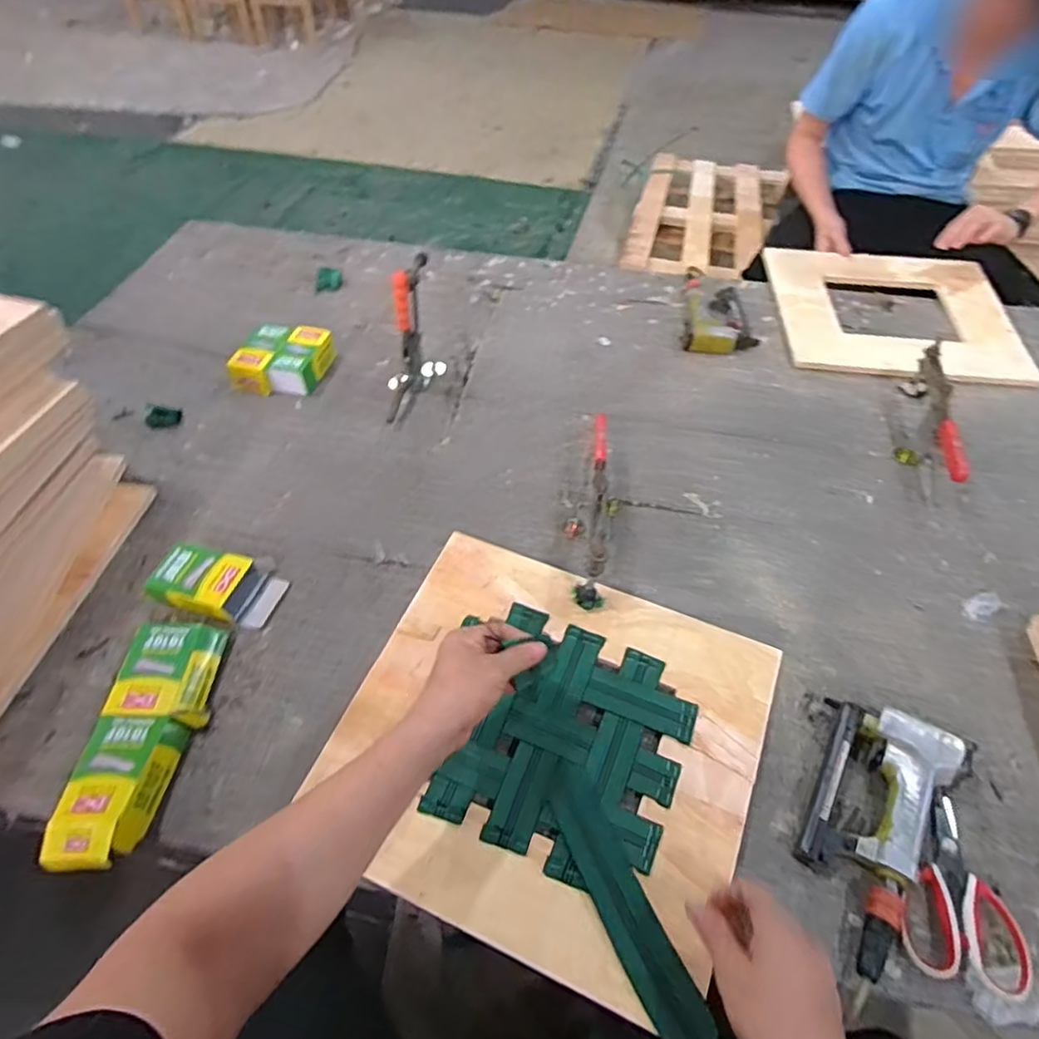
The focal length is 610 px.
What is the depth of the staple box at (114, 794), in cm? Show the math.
Endpoints: (149, 718), (76, 872)
Actual size ~ 17.2 cm
Apparent size = sqrt((149 - 76)**2 + (872 - 718)**2) = 170 px
Depth = focal length * actual size / apparent size = 610 * 17.2 / 170 = 61.7 cm
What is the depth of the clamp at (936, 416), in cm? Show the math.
Endpoints: (934, 341), (964, 483)
Actual size ~ 22.3 cm
Apparent size = sqrt((964 - 934)**2 + (483 - 341)**2) = 145 px
Depth = focal length * actual size / apparent size = 610 * 22.3 / 145 = 93.8 cm
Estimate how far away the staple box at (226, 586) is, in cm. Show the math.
Endpoints: (155, 567), (280, 603)
Actual size ~ 16.5 cm
Apparent size = sqrt((280 - 155)**2 + (603 - 567)**2) = 130 px
Depth = focal length * actual size / apparent size = 610 * 16.5 / 130 = 77.4 cm
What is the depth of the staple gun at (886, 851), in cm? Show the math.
Endpoints: (950, 732), (862, 979)
Actual size ~ 25.8 cm
Apparent size = sqrt((950 - 862)**2 + (979 - 732)**2) = 262 px
Depth = focal length * actual size / apparent size = 610 * 25.8 / 262 = 60.1 cm
